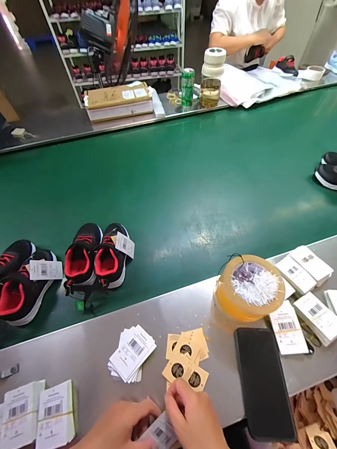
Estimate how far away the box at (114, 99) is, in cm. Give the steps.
Opposite edges: (85, 108), (151, 97)
True size across the line of sight ≈ 30.4 cm
Size in pixels = √((151 − 85)² + (108 − 97)²) = 67 px
Focal length ≈ 190 px
Depth = focal length × true size / size in pixels = 190 × 30.4 / 67 = 86.2 cm
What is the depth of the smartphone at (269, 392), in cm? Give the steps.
Opposite edges: (249, 328), (272, 442)
True size across the line of sight ≈ 21.1 cm
Size in pixels = √((272 − 249)² + (442 − 328)²) = 116 px
Depth = focal length × true size / size in pixels = 190 × 21.1 / 116 = 34.6 cm
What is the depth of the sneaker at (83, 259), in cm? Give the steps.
Opposite edges: (84, 224), (73, 292)
True size across the line of sight ≈ 17.9 cm
Size in pixels = √((84 − 73)² + (292 − 224)²) = 69 px
Depth = focal length × true size / size in pixels = 190 × 17.9 / 69 = 49.3 cm
